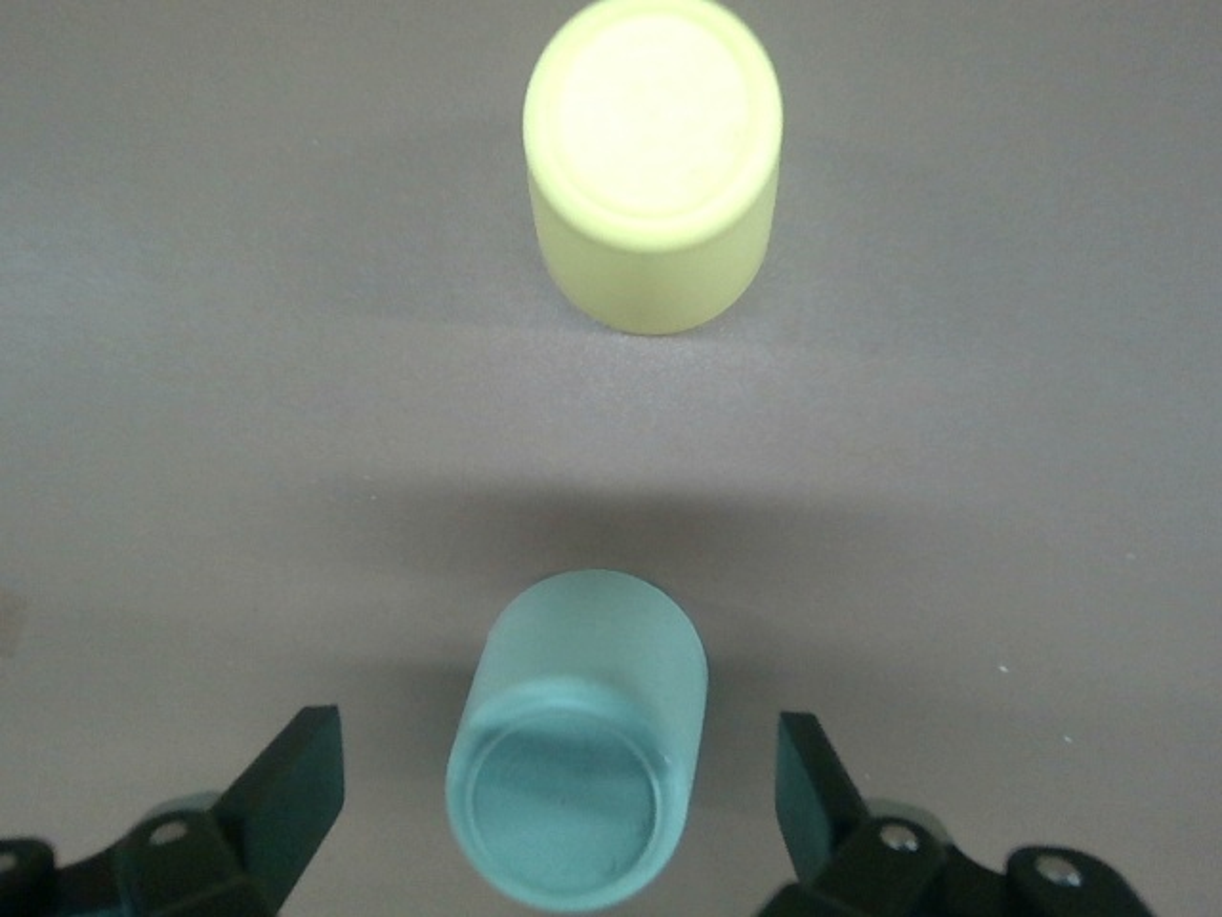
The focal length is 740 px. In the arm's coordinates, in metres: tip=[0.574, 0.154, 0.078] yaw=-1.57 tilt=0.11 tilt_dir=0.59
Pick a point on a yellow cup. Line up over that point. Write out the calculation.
Yellow cup: at (652, 119)
Going straight down, the gripper lands at: (567, 730)
Gap right in the picture ~ 0.020 m
Gap up in the picture ~ 0.133 m
Picture right, in the arm's axes = (cos(yaw), sin(yaw)) = (cos(-1.57), sin(-1.57)) = (0.001, -1.000)
Picture up, in the arm's axes = (-sin(yaw), cos(yaw)) = (1.000, 0.001)
Move = gap right * picture right + gap up * picture up = 0.020 * (0.001, -1.000) + 0.133 * (1.000, 0.001) = (0.133, -0.020) m
New position = tip + move = (0.574, 0.154) + (0.133, -0.020) = (0.707, 0.134) m
Length of the move = sqrt(0.133**2 + (-0.020)**2) = 0.134 m
Lined up before moving (within 0.02 m)? 0.134 >= 0.02, so no
